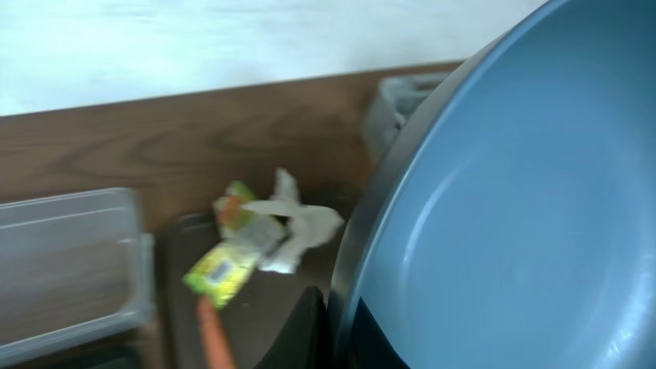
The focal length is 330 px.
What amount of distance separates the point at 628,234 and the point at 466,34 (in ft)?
2.086

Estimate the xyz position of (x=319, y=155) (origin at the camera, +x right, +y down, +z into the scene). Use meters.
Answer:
(-0.018, -0.048, 0.535)

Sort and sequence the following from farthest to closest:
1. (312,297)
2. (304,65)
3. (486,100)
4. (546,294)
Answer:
1. (304,65)
2. (546,294)
3. (486,100)
4. (312,297)

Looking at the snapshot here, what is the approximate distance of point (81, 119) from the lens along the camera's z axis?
0.475 m

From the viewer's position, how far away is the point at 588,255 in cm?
14.9

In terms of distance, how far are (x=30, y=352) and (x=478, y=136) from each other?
0.389m

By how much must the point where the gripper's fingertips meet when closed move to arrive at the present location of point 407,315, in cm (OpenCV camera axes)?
(3.0, 1.5, 3.0)

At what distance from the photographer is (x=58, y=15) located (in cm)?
37.8

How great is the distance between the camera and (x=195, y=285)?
0.394 m

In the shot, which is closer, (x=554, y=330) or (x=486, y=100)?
(x=486, y=100)

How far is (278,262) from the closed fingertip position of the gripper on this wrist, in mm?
329

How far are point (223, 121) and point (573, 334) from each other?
1.635ft

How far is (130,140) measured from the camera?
0.476 metres

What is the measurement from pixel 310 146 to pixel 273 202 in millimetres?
169

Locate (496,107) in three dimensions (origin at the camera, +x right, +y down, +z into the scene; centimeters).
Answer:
(5.4, -2.5, 10.8)

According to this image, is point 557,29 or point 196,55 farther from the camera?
point 196,55

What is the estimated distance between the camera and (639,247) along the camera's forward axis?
6.03 inches

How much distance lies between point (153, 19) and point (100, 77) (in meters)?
0.118

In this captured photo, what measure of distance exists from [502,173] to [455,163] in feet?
0.078

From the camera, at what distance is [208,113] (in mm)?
529

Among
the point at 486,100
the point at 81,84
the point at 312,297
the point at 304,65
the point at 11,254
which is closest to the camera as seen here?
the point at 312,297

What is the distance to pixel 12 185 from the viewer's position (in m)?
0.412

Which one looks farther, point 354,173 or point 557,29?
point 354,173

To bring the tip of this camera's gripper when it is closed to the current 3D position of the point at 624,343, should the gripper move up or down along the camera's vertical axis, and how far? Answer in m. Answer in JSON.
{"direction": "down", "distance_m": 0.041}

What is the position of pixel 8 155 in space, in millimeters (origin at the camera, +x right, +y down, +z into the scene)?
(-418, -39, 429)

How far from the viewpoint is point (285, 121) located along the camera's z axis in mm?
555

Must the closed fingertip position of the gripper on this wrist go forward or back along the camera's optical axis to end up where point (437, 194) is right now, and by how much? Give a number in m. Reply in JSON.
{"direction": "forward", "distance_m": 0.018}
